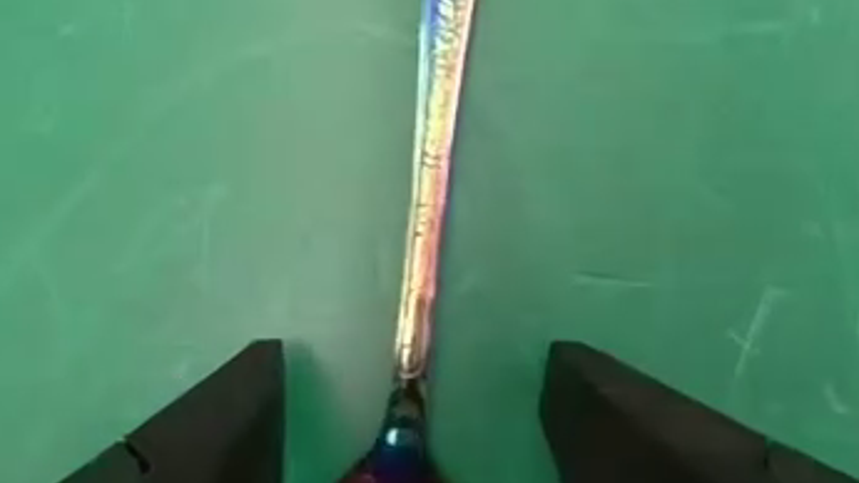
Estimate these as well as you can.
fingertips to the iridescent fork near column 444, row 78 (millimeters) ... 3 to the right / 39 up / 9 forward
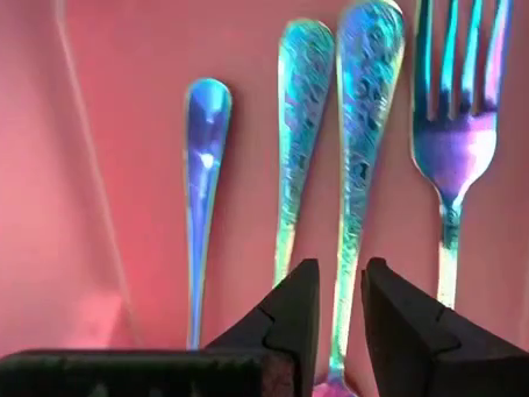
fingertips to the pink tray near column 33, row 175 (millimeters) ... 114 to the left / 18 up / 43 forward
